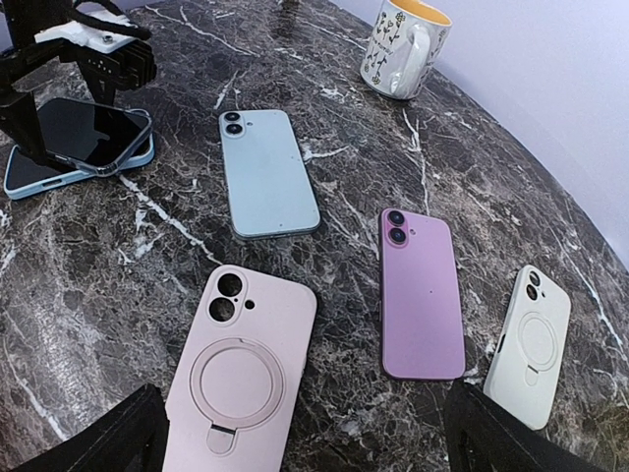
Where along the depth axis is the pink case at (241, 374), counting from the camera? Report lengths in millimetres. approx. 190 millimeters
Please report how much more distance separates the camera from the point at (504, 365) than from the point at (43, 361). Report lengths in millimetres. approx. 54 millimeters
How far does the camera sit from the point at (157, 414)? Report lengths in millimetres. approx. 90 millimeters
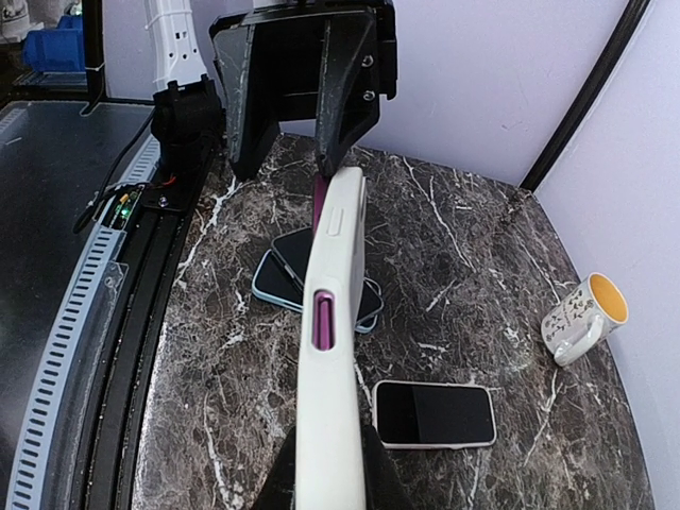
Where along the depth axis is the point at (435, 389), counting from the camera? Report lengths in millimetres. approx. 381 millimeters
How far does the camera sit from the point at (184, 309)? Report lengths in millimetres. approx. 380 millimeters
